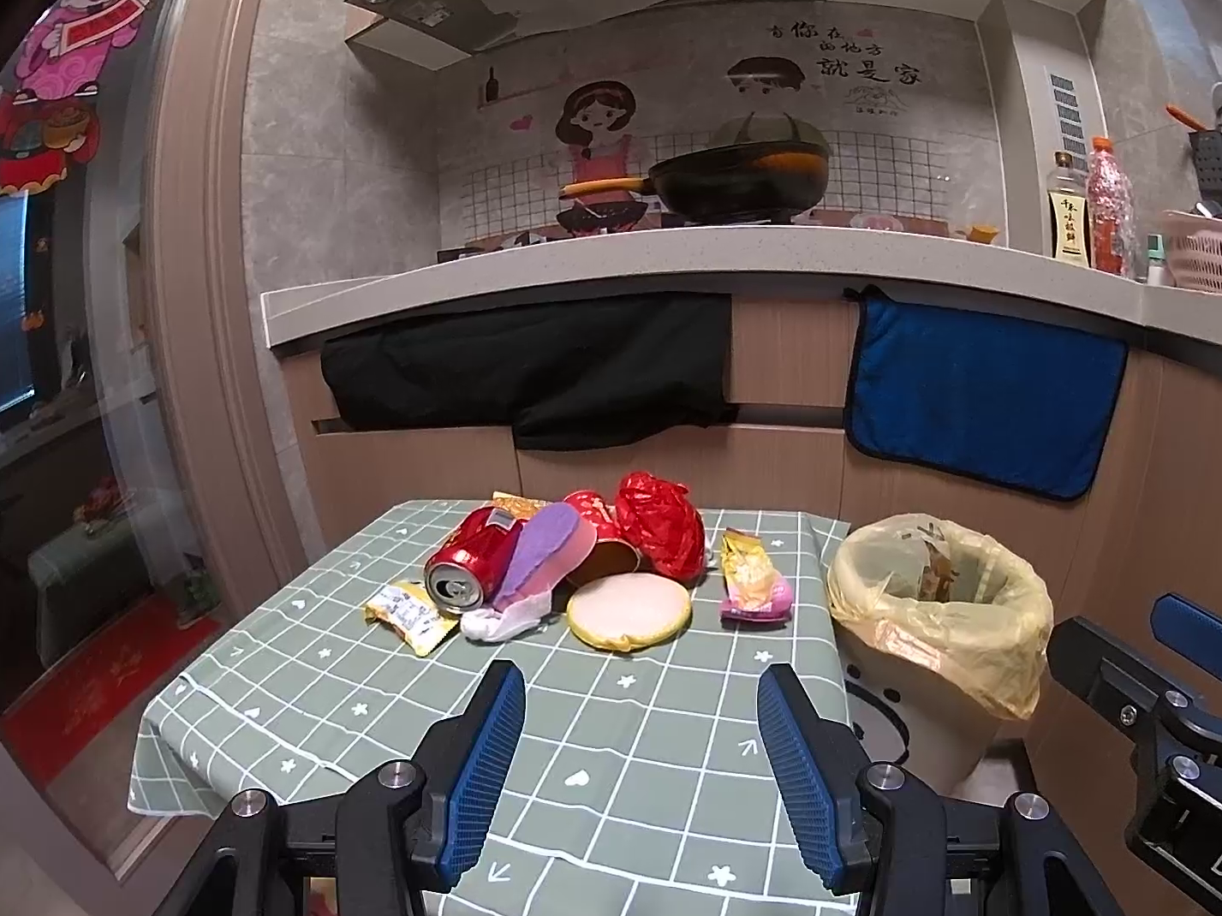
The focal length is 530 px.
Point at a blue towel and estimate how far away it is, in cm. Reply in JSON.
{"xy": [1010, 401], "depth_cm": 49.5}
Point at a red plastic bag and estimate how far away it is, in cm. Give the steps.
Location: (658, 517)
Edges: (636, 472), (687, 581)
Size in pixels = sqrt((687 - 636)^2 + (581 - 472)^2) = 120 px
Real size: about 11.1 cm
Distance from the camera = focal length * real size / size in pixels = 530 * 11.1 / 120 = 49.0 cm
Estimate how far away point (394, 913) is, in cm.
4.9
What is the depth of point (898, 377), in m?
0.53
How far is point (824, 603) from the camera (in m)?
0.46
